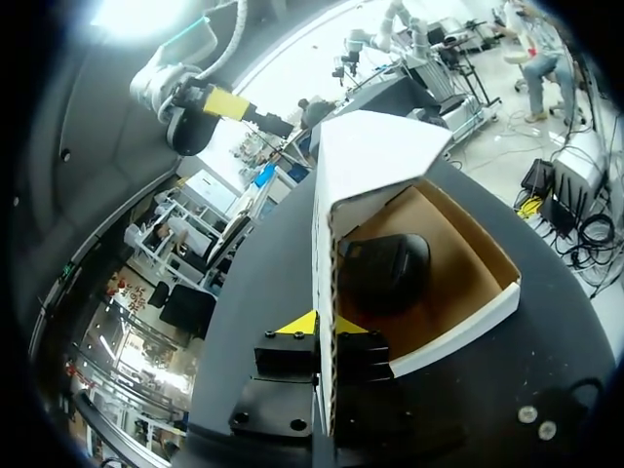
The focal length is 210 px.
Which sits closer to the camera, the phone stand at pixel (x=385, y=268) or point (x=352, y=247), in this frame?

phone stand at pixel (x=385, y=268)

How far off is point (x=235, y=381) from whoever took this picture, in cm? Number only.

26.7

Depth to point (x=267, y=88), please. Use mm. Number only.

3398

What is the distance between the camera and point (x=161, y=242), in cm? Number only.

235.1

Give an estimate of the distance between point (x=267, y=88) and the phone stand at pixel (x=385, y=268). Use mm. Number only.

4768

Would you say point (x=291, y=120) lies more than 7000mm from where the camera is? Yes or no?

No

